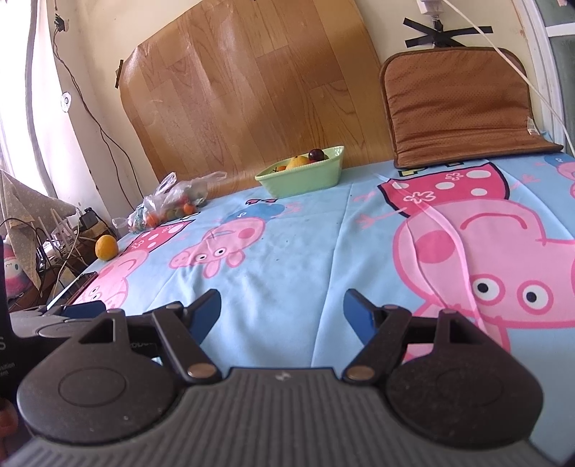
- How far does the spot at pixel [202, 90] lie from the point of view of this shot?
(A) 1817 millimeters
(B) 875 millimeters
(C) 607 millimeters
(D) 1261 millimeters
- C
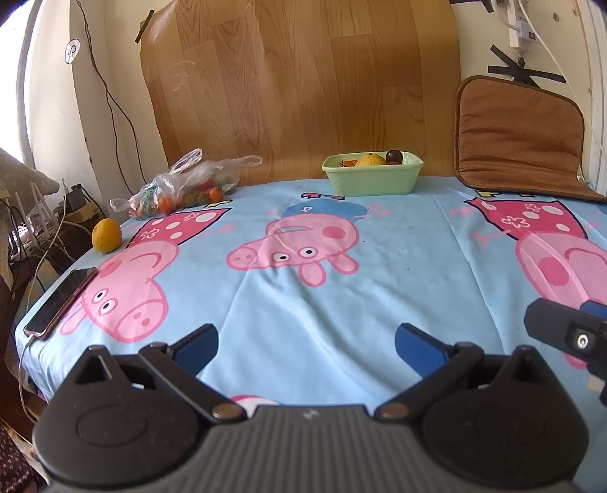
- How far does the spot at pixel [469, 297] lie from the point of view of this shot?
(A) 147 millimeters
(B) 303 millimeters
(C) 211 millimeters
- C
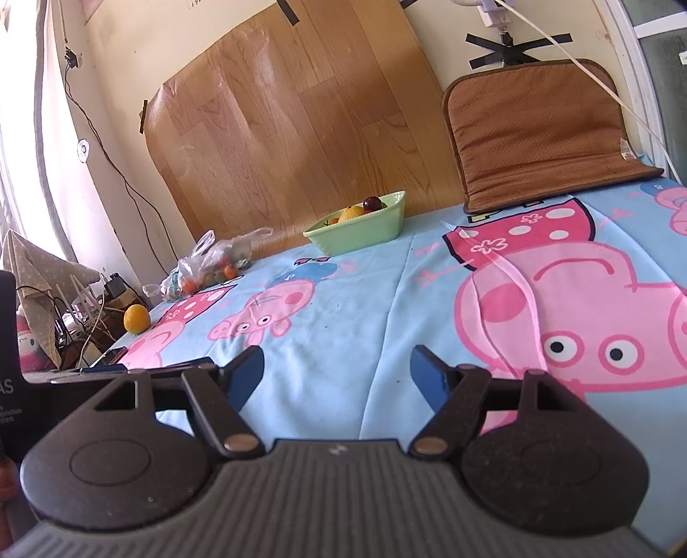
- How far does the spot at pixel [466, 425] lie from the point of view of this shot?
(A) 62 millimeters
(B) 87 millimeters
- A
